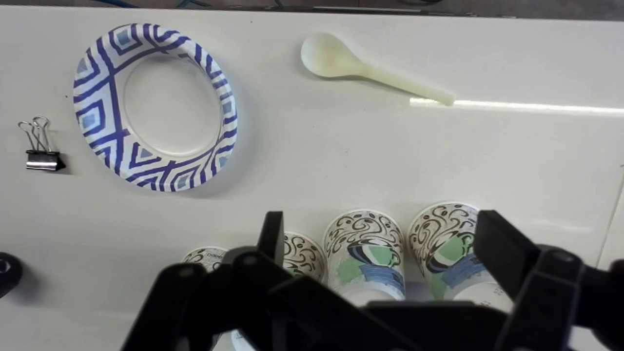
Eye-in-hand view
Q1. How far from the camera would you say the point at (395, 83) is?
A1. 32.6cm

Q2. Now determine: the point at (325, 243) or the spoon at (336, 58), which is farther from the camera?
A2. the point at (325, 243)

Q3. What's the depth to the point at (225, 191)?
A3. 38.1cm

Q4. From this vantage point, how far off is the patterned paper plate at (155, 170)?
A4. 35.3cm

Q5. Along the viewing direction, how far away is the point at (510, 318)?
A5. 8.0cm

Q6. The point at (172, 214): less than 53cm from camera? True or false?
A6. true

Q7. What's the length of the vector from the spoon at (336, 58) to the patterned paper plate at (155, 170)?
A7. 20.5cm

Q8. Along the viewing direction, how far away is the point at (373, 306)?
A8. 9.5cm

